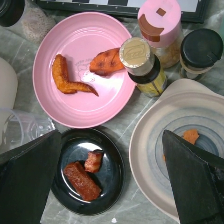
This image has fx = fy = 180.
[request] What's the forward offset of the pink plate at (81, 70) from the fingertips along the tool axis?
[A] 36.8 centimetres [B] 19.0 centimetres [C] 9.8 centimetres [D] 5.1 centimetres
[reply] B
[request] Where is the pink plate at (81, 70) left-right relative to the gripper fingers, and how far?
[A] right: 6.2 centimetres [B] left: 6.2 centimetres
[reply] B
